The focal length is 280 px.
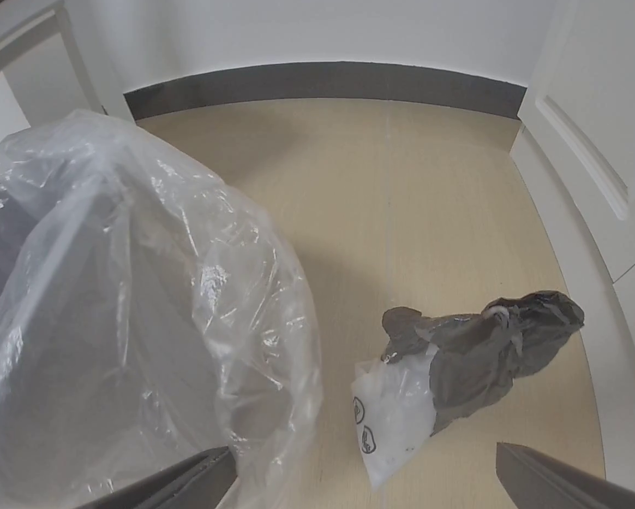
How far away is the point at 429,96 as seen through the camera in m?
0.66

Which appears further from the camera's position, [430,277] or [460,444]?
[430,277]

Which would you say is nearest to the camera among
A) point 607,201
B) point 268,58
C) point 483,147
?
point 607,201

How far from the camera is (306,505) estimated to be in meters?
0.19

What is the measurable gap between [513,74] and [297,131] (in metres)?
0.55

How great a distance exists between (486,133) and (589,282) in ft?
1.50

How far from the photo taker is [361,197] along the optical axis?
44.0 cm

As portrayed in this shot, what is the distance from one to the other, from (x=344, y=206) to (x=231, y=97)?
0.55 m

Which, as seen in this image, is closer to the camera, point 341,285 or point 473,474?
point 473,474

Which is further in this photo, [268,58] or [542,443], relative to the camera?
[268,58]

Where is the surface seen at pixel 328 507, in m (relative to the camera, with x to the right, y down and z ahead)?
(0.001, 0.218, 0.187)

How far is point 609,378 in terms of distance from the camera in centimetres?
18.7

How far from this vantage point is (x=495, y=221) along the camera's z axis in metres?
0.39

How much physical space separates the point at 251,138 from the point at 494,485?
0.69m

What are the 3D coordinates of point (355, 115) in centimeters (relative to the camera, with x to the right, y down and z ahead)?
(8.0, -32.3, 63.4)

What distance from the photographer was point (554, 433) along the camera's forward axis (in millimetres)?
191

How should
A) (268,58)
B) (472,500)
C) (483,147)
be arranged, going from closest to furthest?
(472,500) < (483,147) < (268,58)

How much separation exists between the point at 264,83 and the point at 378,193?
49.7 cm

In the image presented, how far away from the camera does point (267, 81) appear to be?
0.70m

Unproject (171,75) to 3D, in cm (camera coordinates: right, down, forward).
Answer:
(-41.1, -50.1, 70.3)

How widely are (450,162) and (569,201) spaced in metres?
0.23

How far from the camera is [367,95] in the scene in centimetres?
69.0

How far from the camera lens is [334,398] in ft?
0.83
